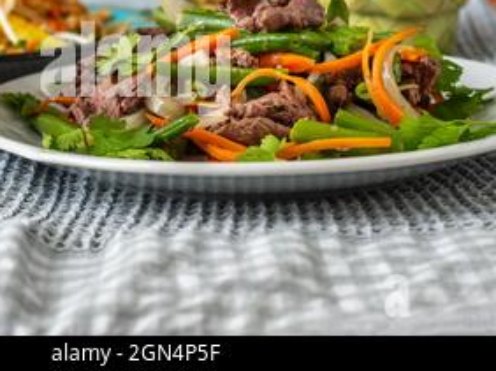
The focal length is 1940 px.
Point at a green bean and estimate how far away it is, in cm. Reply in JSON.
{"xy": [218, 74], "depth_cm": 90.1}
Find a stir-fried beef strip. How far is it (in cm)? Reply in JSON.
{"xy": [273, 11], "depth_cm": 92.7}
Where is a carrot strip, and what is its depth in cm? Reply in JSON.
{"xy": [331, 145], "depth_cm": 86.1}
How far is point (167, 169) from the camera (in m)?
0.841
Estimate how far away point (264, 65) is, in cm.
91.4
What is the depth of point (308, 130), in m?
0.865
